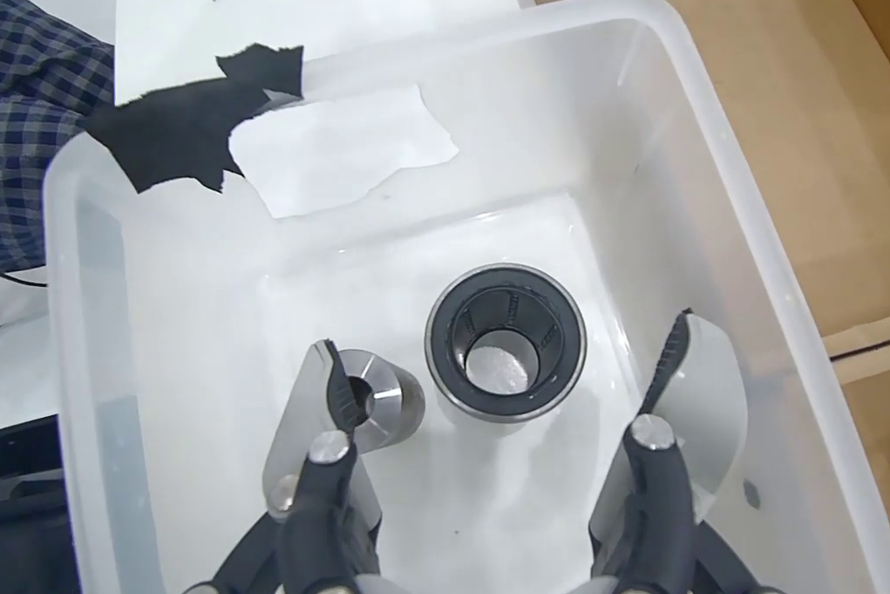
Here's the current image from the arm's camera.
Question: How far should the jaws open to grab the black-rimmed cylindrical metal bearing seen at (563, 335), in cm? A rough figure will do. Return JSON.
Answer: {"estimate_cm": 5}

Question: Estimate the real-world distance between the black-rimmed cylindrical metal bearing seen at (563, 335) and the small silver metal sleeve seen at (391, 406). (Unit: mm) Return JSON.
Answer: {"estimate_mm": 65}

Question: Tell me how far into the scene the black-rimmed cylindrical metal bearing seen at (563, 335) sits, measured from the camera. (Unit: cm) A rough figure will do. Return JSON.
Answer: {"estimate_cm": 13}

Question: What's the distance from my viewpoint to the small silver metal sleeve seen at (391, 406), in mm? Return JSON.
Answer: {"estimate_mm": 146}

